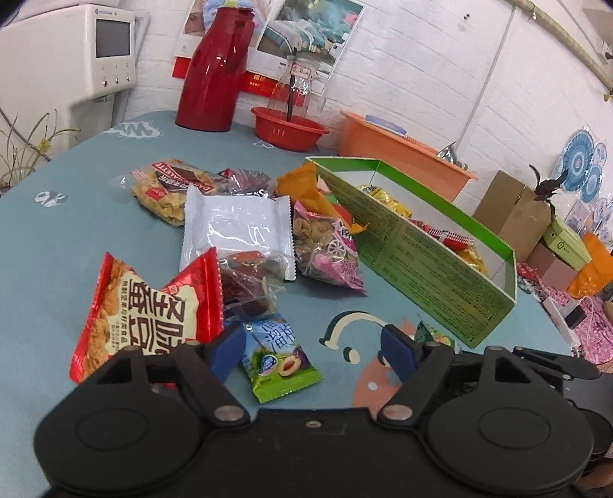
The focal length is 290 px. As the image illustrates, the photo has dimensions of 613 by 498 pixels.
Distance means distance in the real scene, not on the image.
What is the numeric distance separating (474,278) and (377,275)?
10.4 cm

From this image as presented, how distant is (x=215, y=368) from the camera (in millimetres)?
99

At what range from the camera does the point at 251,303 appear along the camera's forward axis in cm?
17.3

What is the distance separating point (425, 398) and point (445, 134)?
868 mm

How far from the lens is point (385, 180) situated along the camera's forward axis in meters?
0.470

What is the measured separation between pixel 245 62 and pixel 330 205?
0.490 meters

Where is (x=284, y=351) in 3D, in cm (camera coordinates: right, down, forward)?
(-1.7, 5.1, 15.8)

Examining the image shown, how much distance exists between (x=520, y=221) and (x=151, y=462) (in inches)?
40.72

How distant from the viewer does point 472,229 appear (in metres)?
0.399

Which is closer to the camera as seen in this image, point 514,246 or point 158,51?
point 158,51

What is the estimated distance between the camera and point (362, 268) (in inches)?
11.81

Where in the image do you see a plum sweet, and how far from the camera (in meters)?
[280, 360], 0.154 meters

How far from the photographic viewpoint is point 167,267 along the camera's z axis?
20.5 cm

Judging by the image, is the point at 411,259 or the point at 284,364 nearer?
the point at 284,364

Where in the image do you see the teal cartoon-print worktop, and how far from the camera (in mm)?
(69, 245), 176 mm

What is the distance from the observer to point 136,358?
0.256 feet

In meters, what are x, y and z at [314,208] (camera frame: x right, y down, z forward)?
(0.001, -0.047, 0.249)

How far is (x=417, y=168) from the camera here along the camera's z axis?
52.2 centimetres

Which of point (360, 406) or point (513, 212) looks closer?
point (360, 406)
